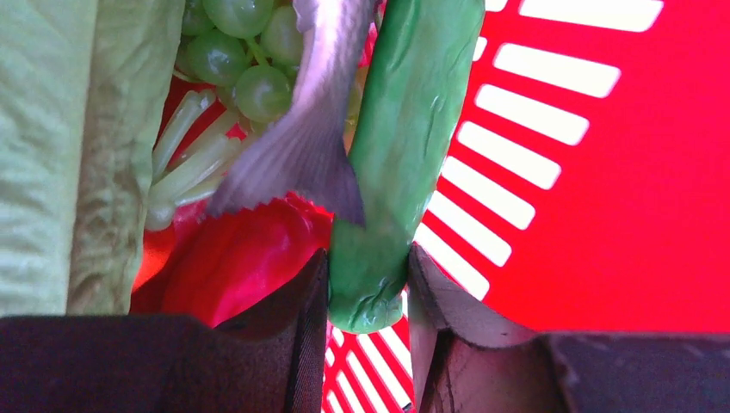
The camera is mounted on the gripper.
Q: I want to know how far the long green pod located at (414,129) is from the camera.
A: 11cm
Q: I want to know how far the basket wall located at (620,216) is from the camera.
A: 10cm
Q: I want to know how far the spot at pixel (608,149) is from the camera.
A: 10cm
